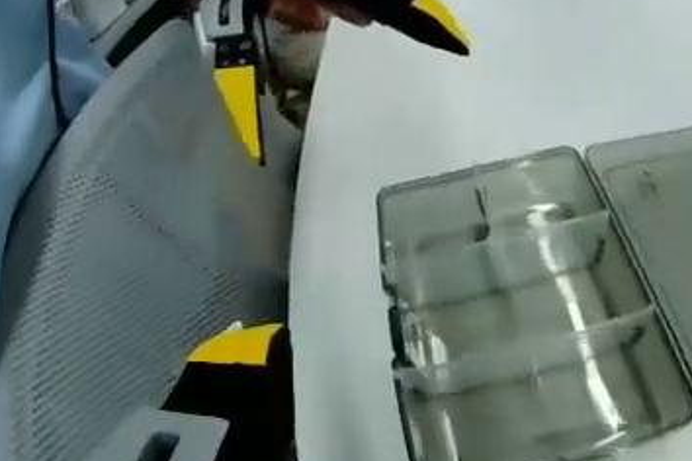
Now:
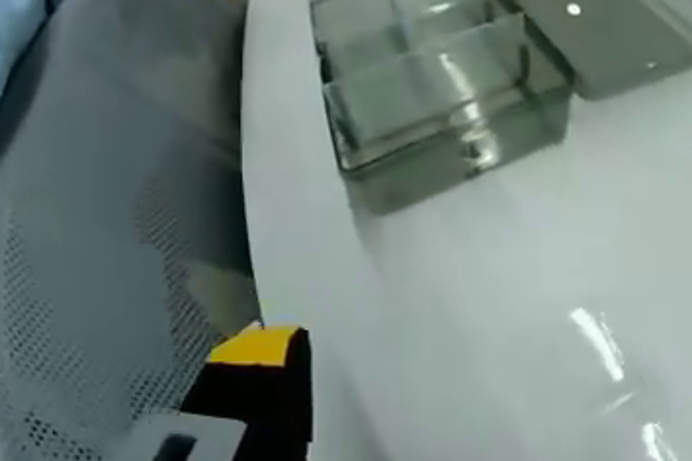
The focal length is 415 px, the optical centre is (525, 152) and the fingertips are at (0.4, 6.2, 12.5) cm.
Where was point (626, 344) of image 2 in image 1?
out of view
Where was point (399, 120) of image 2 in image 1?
[479, 376]
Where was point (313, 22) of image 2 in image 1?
[381, 218]
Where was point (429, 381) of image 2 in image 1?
out of view
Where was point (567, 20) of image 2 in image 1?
[689, 265]
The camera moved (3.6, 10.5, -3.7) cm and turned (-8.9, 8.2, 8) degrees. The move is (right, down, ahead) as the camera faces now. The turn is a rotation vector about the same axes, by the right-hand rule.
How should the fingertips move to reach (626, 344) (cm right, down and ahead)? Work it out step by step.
Match in image 1: out of view, so can't triangulate
Depth by eye ~ 16.3 cm
Right of the camera ~ 4.4 cm
Down from the camera ~ 8.4 cm
From the fingertips = (right, down, depth) - fingertips = (4.4, 8.4, 16.3) - (0.4, 6.2, 12.5) = (4.0, 2.2, 3.8) cm
If I closed now, would that point be between the fingertips? no
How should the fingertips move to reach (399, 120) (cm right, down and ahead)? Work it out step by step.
Match in image 1: (479, 376)
Lens distortion: too large to triangulate
Depth by eye ~ 22.6 cm
Right of the camera ~ -7.1 cm
Down from the camera ~ -1.8 cm
From the fingertips = (right, down, depth) - fingertips = (-7.1, -1.8, 22.6) - (0.4, 6.2, 12.5) = (-7.5, -8.0, 10.1) cm
If I closed now, would that point be between the fingertips? no
